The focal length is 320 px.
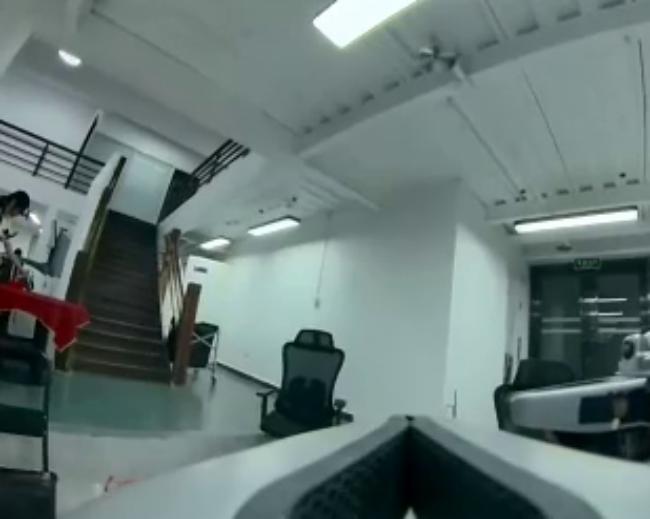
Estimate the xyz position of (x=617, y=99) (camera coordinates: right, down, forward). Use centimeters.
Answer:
(188.2, -113.1, 141.8)

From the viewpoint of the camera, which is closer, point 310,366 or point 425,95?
point 425,95

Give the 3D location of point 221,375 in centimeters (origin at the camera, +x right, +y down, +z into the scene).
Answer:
(-171.5, 184.0, 509.2)

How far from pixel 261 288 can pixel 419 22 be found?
4.502 m

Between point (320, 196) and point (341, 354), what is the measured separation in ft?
7.114

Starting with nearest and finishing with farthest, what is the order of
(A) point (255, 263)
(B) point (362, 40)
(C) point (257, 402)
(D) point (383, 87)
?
(B) point (362, 40)
(D) point (383, 87)
(C) point (257, 402)
(A) point (255, 263)

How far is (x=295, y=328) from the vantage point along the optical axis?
432.6cm

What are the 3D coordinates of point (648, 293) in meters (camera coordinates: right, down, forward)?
(4.471, 0.480, 2.975)

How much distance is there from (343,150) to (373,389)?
2.380m

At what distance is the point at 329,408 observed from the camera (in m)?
2.446

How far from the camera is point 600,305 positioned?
11.451 feet

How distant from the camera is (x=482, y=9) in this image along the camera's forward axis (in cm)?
128.0

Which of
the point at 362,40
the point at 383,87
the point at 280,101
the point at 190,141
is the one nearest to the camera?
the point at 362,40

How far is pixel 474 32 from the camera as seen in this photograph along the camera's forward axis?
4.724ft

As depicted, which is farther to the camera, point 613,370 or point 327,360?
point 613,370

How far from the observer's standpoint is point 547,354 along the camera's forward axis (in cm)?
392.3

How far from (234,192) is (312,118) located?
1759 mm

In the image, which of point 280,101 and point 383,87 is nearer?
point 383,87

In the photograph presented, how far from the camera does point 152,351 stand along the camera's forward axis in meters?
4.179

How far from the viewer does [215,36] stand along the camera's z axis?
1.929 meters

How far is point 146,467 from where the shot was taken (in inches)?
76.44

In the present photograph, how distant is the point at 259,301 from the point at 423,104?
4158mm

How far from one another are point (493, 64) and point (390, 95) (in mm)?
766
